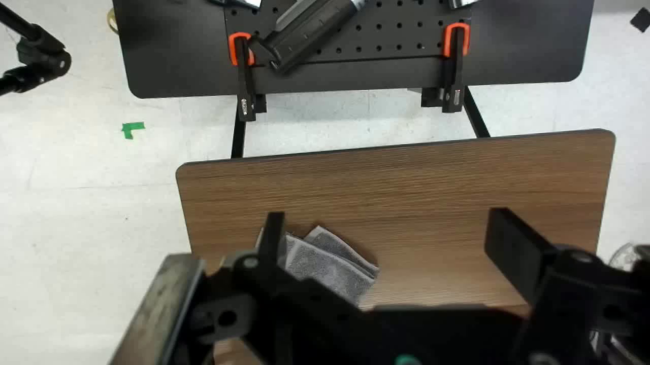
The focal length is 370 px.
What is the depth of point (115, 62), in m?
1.143
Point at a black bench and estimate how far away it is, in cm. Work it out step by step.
Pixel: (188, 65)
Endpoints: (124, 60), (583, 60)
Apparent span = 583 - 124 = 459 px
Physical span ~ 61.1 cm
Depth = focal length * physical span / apparent span = 370 * 61.1 / 459 = 49.3 cm
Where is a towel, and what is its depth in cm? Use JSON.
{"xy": [325, 265], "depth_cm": 58.5}
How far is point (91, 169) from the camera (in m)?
1.248
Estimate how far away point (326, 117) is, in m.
1.208
